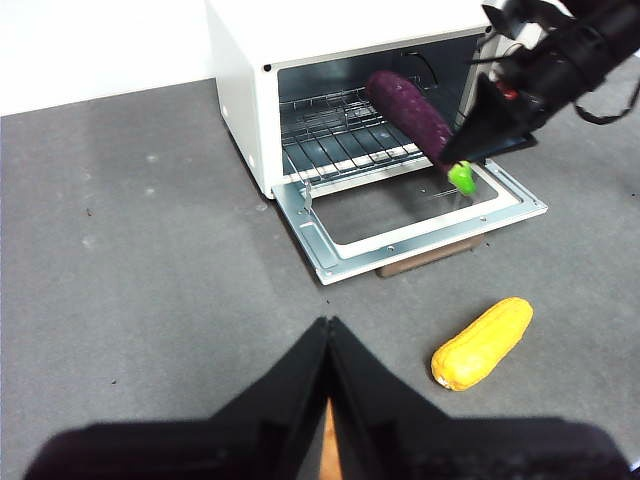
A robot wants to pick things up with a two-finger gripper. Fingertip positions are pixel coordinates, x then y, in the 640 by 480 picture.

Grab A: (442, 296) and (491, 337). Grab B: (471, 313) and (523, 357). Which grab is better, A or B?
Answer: B

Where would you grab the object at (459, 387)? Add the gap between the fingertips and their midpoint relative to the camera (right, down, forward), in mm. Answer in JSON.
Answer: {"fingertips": [[458, 325], [509, 371]], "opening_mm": 62, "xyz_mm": [152, 105, 446]}

